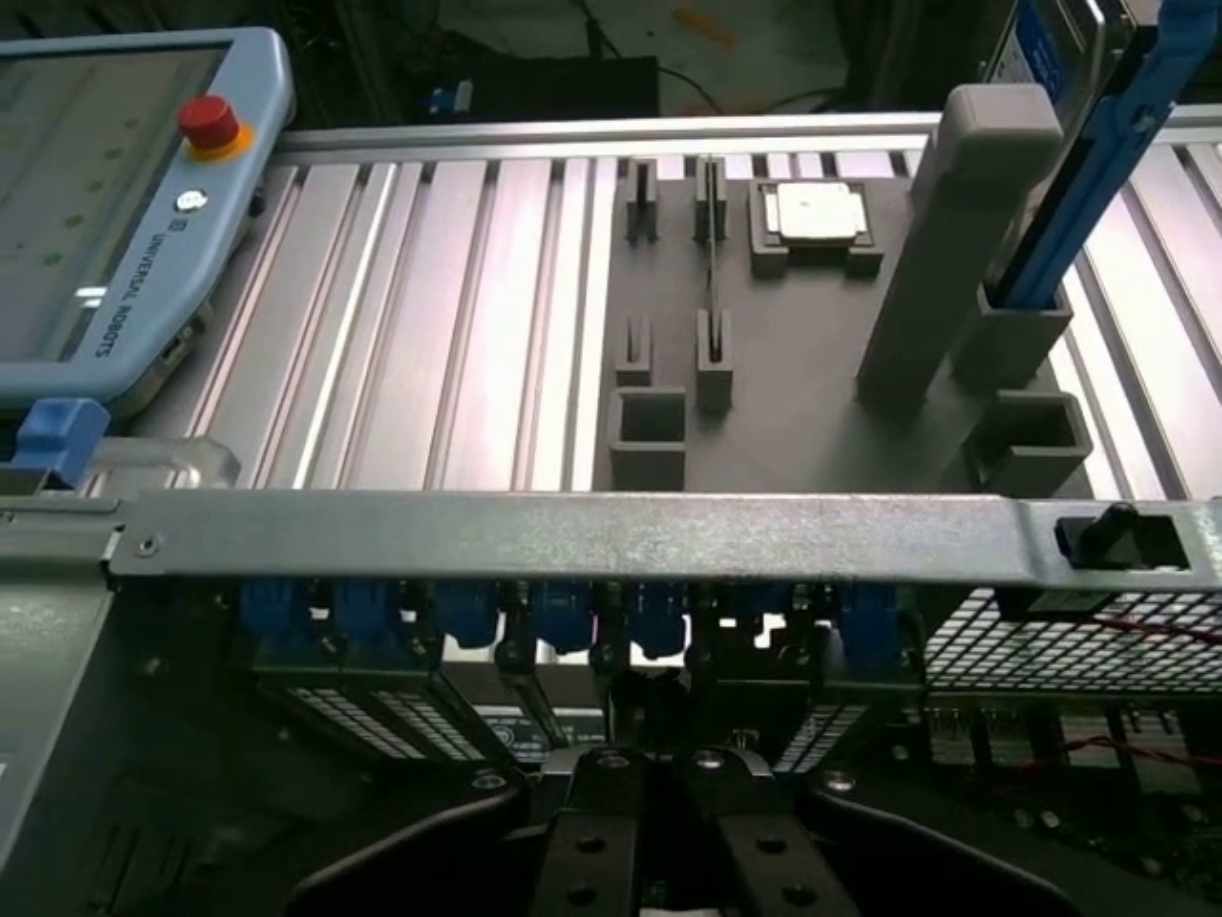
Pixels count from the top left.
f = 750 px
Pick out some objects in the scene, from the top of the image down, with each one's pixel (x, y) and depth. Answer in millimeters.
1. blue plastic clip: [1119, 128], 246 mm
2. gray rectangular block: [991, 144], 218 mm
3. white square chip: [808, 211], 384 mm
4. gray rectangular block: [715, 331], 328 mm
5. gray rectangular block: [634, 346], 342 mm
6. gray rectangular block: [995, 350], 325 mm
7. gray rectangular block: [646, 434], 312 mm
8. blue plastic clip: [60, 438], 155 mm
9. gray rectangular block: [1024, 444], 300 mm
10. blue plastic clip: [277, 610], 154 mm
11. blue plastic clip: [560, 612], 150 mm
12. blue plastic clip: [466, 612], 153 mm
13. blue plastic clip: [367, 614], 154 mm
14. blue plastic clip: [655, 616], 150 mm
15. blue plastic clip: [867, 621], 148 mm

